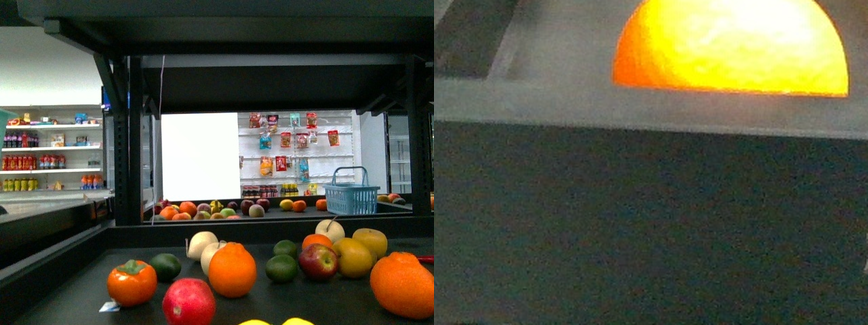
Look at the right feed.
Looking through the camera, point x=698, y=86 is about 8 inches away.
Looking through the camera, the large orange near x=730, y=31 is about 8 inches away.
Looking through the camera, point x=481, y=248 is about 7 inches away.
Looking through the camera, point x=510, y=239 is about 7 inches away.
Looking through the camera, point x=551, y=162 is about 6 inches away.
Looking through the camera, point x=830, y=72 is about 8 inches away.
